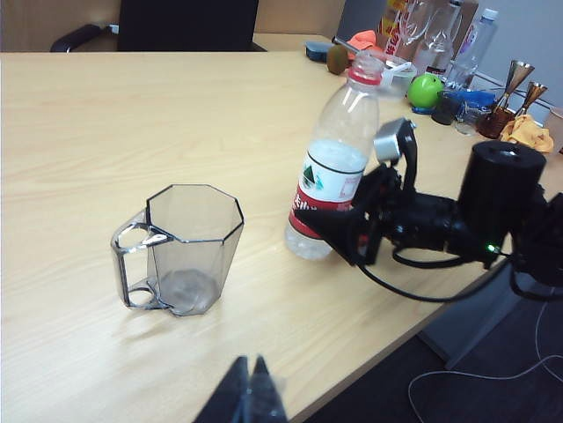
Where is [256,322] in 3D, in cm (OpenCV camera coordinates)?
(-3.2, 10.6, 38.7)

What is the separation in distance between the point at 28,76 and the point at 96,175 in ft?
1.050

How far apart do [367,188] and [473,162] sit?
0.337 feet

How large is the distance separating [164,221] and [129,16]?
1.286 m

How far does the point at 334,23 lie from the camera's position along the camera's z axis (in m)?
2.097

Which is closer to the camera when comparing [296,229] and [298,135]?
[296,229]

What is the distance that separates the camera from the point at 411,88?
0.999 metres

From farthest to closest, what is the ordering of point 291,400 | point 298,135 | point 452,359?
point 452,359
point 298,135
point 291,400

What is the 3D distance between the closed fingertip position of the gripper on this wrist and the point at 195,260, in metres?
0.236

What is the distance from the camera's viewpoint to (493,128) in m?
0.947

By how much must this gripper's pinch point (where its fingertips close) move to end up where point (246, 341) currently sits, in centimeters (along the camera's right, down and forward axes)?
(-3.0, 8.0, 27.3)

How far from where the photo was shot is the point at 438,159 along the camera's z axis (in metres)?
0.796

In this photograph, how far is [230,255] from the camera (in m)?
0.346

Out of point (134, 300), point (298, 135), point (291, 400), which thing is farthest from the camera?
point (298, 135)

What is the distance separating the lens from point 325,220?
0.422 m

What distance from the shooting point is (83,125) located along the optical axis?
59.5cm

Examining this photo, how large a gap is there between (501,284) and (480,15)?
0.707 m

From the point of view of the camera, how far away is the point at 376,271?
0.486 metres

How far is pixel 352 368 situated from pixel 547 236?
21.5 centimetres

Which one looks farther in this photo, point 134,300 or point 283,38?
point 283,38

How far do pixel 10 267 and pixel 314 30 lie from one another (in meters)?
1.973

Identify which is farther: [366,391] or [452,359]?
[452,359]

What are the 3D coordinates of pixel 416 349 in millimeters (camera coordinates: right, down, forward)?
(419, 449, 1316)

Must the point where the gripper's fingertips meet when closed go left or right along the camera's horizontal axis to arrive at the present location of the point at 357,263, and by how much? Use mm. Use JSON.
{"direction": "right", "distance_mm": 81}

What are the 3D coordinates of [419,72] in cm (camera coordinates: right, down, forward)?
(34.7, -37.3, 107.0)

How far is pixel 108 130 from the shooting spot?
23.64 inches

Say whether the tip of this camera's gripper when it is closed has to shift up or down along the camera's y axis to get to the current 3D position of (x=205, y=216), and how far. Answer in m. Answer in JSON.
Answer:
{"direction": "up", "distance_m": 0.034}
